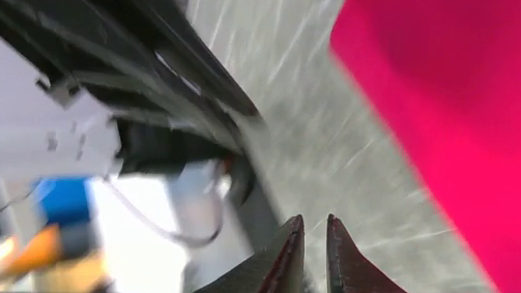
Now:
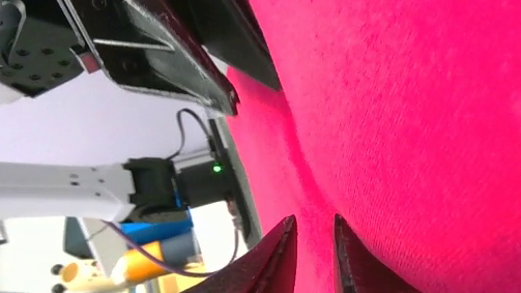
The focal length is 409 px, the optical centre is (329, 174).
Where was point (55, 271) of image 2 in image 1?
out of view
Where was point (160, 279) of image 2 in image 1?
[50, 271]
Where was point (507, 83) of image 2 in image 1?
out of view
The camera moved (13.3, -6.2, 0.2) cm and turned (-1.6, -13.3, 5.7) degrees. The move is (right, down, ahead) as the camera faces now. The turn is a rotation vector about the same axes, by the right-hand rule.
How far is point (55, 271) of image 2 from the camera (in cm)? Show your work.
In image 1: out of view, so can't triangulate
Depth by eye: about 256.4 cm
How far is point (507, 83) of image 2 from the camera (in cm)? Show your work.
In image 1: out of view, so can't triangulate
Depth by eye: about 7.2 cm
